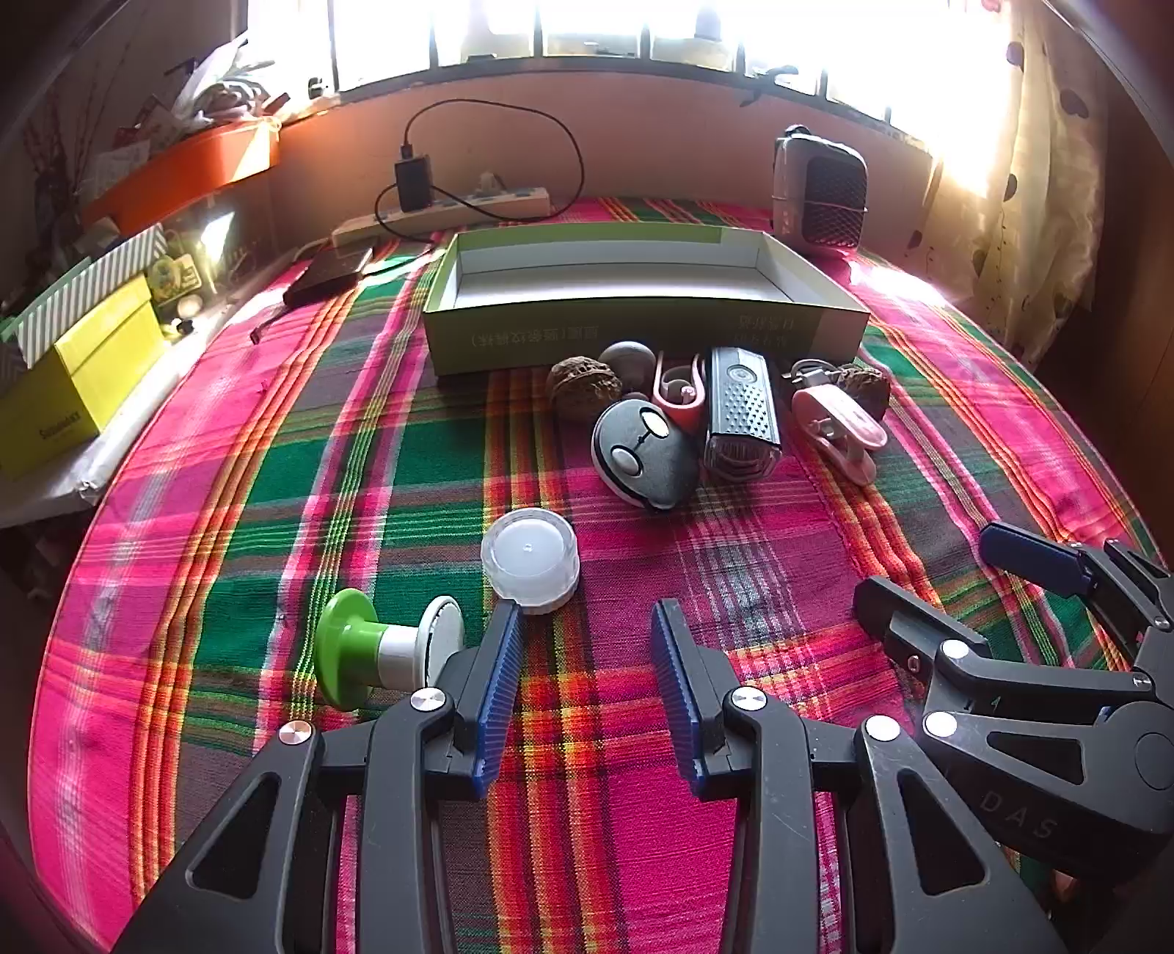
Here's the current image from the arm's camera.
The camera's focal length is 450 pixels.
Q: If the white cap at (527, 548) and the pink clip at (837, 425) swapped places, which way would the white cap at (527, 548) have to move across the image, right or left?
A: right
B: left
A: A
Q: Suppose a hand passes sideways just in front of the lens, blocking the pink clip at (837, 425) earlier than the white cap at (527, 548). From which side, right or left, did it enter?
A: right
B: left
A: A
